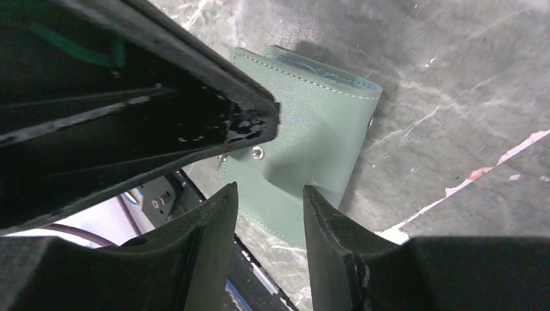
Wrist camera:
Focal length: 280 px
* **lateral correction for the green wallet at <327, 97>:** Right.
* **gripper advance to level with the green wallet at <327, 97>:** 0.6 inches.
